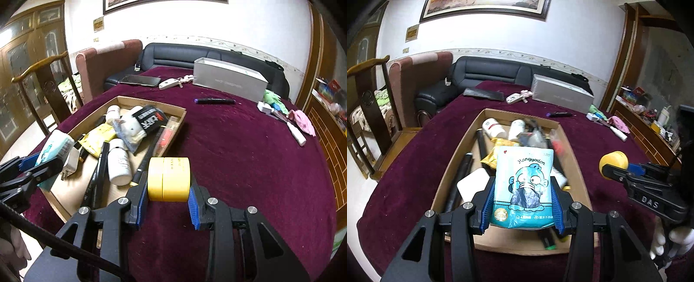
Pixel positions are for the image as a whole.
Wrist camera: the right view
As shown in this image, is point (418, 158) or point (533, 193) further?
point (418, 158)

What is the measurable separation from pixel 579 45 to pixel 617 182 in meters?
1.853

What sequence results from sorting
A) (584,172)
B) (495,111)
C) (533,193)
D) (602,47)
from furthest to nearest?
(602,47) → (495,111) → (584,172) → (533,193)

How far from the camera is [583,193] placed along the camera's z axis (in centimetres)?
18.3

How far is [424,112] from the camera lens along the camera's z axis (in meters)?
1.012

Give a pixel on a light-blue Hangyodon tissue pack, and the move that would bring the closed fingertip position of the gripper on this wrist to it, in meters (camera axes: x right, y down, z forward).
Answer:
[523,184], offset (0.003, -0.005, -0.030)

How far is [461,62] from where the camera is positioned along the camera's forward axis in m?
1.240

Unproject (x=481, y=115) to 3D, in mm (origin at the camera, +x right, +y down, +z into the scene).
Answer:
(-94, -75, 300)

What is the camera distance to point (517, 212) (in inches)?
3.53

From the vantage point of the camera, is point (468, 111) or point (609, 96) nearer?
point (468, 111)

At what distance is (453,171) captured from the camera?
17.6 cm

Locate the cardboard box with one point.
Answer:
[574,164]

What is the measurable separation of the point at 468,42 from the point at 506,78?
2.629 feet

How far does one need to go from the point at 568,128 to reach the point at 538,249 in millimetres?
373

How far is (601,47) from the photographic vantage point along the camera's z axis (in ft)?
4.048

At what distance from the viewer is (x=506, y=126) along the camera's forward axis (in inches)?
13.01

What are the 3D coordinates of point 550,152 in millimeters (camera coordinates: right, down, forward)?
(26, 5, 114)

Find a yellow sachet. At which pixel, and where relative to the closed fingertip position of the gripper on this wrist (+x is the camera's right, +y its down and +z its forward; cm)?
(491, 159), offset (-4.4, -1.5, 6.6)

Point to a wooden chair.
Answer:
(366,104)

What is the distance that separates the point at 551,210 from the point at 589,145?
33.2 cm

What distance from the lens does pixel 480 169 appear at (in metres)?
0.168

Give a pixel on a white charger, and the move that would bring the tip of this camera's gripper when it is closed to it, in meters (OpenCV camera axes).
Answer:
[472,188], offset (-0.061, 0.016, 0.021)
